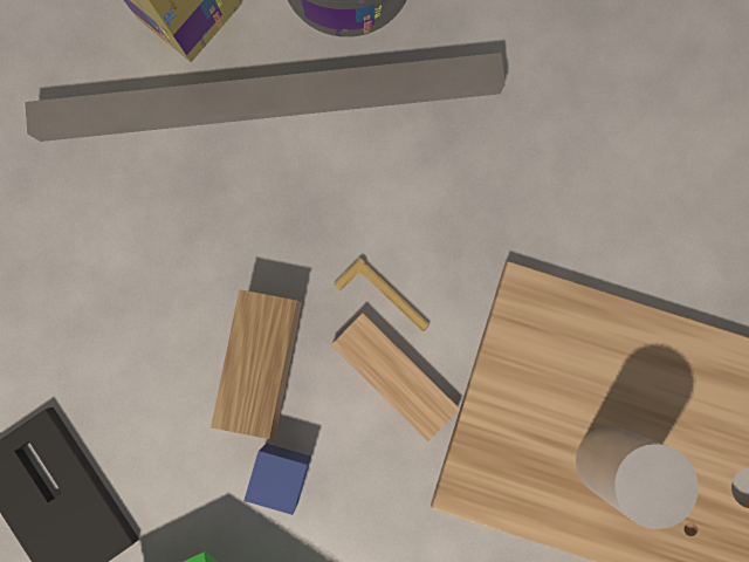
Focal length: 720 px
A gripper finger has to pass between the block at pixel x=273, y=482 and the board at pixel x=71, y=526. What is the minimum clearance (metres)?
About 0.06 metres.
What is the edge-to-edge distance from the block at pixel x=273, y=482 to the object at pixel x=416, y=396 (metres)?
About 0.05 metres.
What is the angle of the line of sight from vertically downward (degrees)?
About 4°.
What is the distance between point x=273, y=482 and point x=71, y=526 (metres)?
About 0.10 metres.
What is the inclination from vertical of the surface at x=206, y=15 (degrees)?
About 0°.
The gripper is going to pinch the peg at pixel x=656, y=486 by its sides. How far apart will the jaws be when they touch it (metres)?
About 0.03 metres.
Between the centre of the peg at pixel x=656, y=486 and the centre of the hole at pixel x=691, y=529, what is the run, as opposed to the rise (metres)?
About 0.05 metres.
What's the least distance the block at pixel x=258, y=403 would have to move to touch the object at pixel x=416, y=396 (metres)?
About 0.02 metres.
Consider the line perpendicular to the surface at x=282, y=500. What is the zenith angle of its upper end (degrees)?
About 0°.
